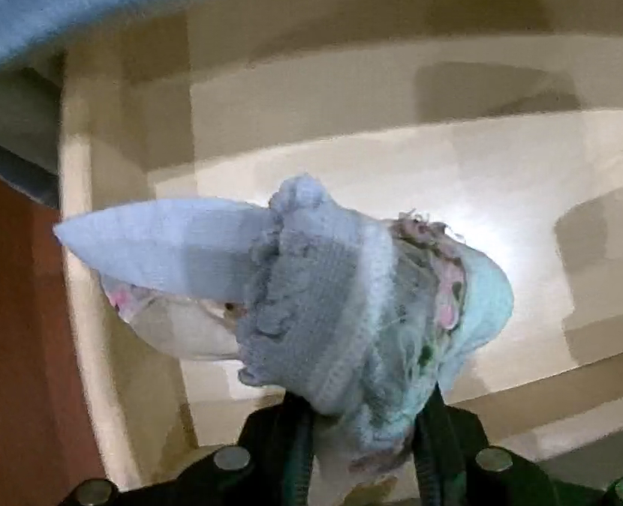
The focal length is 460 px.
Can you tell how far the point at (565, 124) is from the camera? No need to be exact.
25 centimetres.
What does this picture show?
A black two-fingered gripper holds a bundle of pale blue, grey and patterned fabric over an open light-wood drawer or box.
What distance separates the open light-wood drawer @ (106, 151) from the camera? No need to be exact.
20 centimetres.
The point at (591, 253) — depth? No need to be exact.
25 centimetres.
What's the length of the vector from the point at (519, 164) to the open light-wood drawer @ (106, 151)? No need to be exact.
23 centimetres.
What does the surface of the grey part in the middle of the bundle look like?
It looks knitted, with a ruffled, bumpy edge.
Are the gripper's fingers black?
Yes, they are black.
